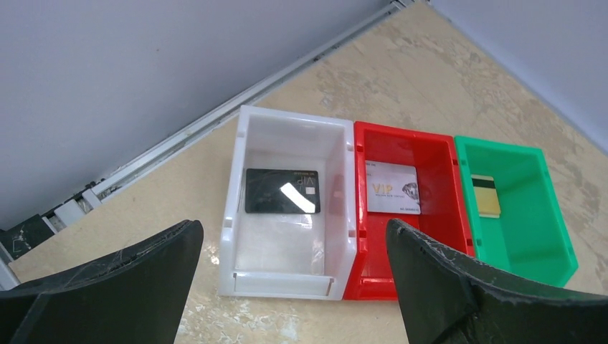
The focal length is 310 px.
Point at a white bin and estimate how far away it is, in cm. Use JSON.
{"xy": [287, 252], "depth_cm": 34.2}
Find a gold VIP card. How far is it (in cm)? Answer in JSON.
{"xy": [393, 197], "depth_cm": 38.1}
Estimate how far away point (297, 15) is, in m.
0.418
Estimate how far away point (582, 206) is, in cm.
45.3
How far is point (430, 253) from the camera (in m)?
0.099
